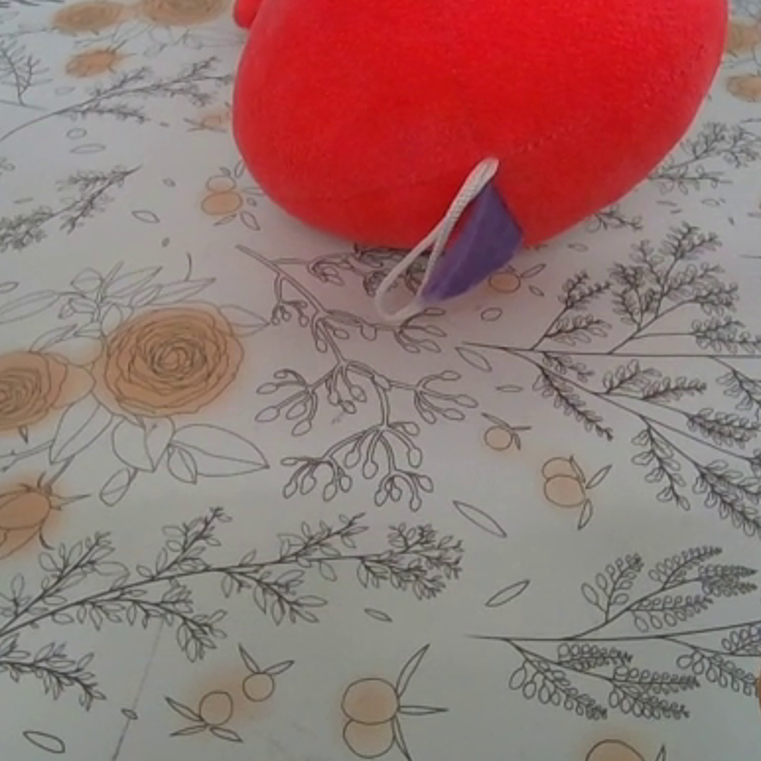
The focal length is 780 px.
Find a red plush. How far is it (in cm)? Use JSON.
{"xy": [484, 60], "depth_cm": 16.2}
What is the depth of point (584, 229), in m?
0.24
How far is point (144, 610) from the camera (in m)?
0.17
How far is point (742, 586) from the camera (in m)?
0.17
